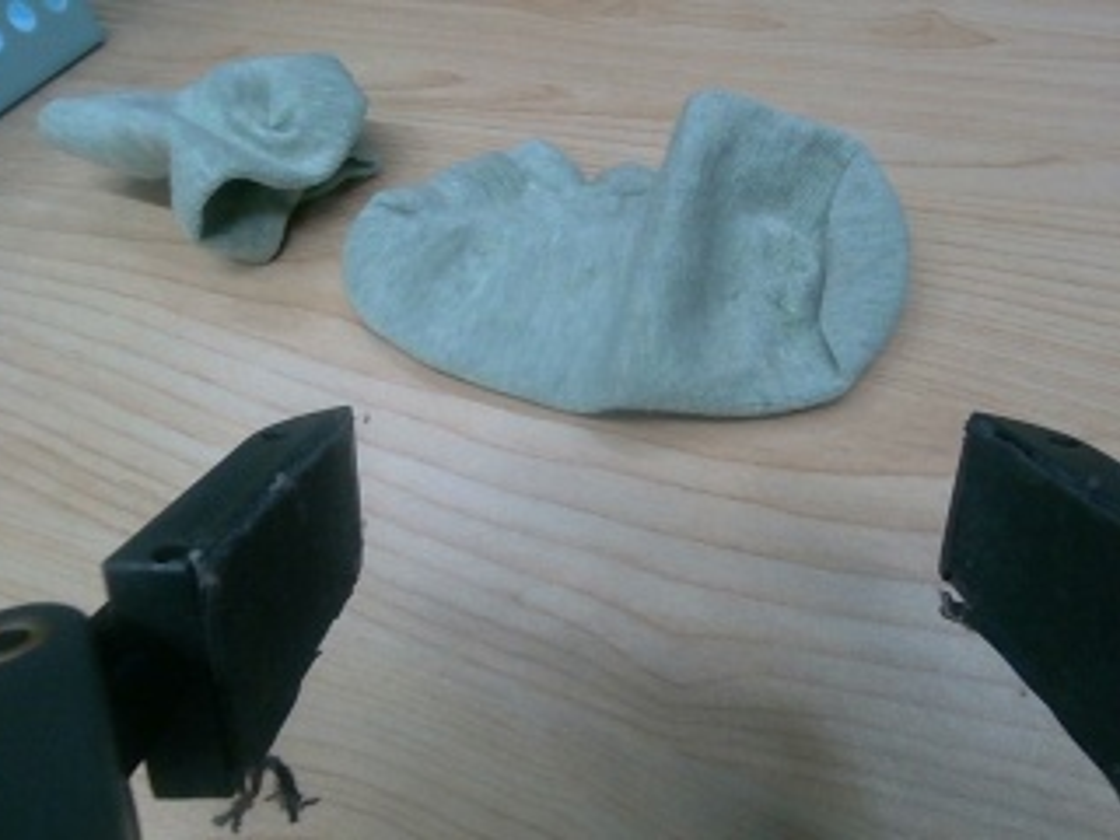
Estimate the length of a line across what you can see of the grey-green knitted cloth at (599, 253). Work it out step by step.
Physical span ~ 13.2 cm
Edges: (348, 253), (908, 253)
Span in pixels = 908 - 348 = 560 px
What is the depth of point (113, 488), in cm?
16.5
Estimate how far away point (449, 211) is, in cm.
19.5
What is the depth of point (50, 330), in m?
0.20
